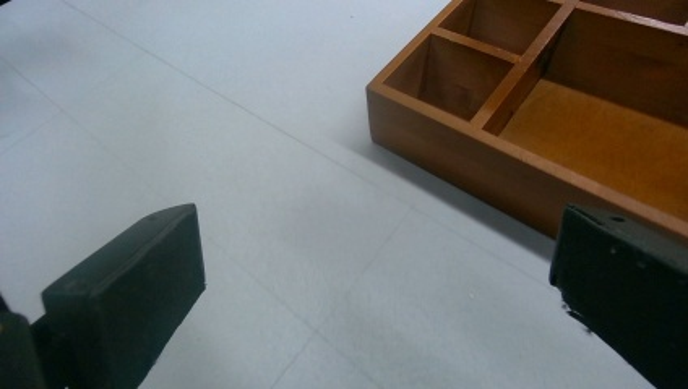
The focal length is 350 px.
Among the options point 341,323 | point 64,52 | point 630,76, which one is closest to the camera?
point 341,323

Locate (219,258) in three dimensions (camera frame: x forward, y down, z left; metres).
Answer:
(0.218, 0.040, 0.076)

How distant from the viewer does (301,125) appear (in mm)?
265

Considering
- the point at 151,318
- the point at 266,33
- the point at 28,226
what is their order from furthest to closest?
the point at 266,33 > the point at 28,226 > the point at 151,318

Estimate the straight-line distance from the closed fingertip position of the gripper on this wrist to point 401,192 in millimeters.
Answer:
116

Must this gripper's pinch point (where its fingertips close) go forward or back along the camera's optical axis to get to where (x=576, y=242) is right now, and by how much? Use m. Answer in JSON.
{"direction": "back", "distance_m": 0.031}

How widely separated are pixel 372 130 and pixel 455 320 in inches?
4.99

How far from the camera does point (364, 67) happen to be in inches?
11.37

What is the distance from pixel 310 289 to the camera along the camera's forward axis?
0.658ft

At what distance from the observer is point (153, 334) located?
6.9 centimetres

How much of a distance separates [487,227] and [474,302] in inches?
1.77

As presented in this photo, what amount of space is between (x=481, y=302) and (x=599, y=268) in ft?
0.391

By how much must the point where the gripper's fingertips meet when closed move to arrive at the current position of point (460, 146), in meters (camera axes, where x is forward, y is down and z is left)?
(0.078, -0.032, -0.054)

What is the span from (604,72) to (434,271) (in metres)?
0.177

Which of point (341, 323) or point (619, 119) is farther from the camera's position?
point (619, 119)

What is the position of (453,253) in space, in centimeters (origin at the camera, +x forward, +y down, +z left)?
(20.1, 3.4, -6.3)

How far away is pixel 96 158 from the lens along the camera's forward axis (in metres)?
0.276

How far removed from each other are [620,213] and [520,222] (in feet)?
0.185

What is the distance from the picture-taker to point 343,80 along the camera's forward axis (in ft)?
0.933

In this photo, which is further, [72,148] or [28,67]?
[28,67]

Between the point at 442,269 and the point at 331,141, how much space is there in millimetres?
116

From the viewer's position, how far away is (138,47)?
1.131 ft

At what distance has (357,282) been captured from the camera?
199mm

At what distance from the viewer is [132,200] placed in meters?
0.250

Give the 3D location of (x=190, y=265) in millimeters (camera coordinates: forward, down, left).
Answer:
(82, 17, 36)

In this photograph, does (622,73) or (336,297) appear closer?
(336,297)

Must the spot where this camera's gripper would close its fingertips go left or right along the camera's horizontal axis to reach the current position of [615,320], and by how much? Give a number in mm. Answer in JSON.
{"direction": "right", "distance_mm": 47}
